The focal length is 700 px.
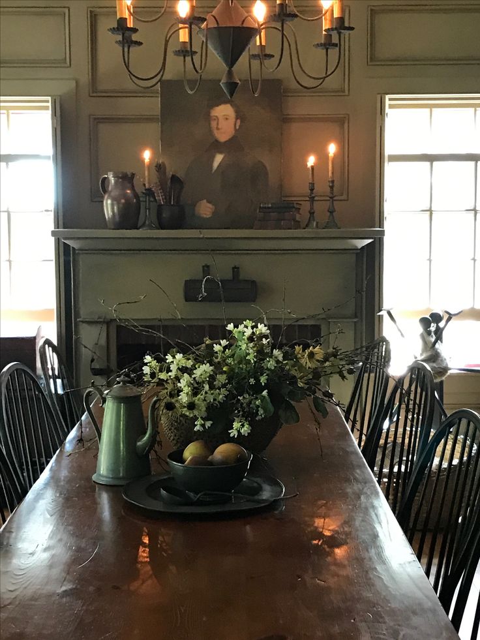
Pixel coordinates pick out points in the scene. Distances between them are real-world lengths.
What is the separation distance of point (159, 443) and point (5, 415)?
502mm

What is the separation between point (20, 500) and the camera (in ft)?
6.36

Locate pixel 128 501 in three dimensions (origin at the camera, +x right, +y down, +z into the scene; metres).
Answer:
(-0.25, 0.41, 1.60)

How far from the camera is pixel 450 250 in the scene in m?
4.44

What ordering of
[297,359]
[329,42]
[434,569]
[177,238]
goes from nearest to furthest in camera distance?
[297,359], [329,42], [434,569], [177,238]

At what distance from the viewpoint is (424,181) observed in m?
4.42

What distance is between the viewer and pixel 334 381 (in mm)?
4020

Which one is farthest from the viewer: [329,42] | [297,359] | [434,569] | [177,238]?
[177,238]

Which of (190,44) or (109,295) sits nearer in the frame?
(190,44)

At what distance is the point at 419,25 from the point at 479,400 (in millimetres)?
2289

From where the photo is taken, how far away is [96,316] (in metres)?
4.09

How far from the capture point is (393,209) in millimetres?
4441

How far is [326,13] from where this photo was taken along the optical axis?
2.14m

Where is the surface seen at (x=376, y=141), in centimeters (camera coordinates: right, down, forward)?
(81, -106, 415)

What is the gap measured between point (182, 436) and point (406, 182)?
3057mm

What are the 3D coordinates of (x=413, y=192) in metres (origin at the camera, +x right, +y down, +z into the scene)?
(1.10, -0.80, 4.43)

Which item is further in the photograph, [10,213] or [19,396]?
[10,213]

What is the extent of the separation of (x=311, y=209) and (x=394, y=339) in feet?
3.48

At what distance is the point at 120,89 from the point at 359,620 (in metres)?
3.67

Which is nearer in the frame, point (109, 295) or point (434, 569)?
point (434, 569)

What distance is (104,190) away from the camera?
3.95m

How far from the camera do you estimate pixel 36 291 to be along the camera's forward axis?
177 inches

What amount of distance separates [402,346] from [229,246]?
4.28 ft
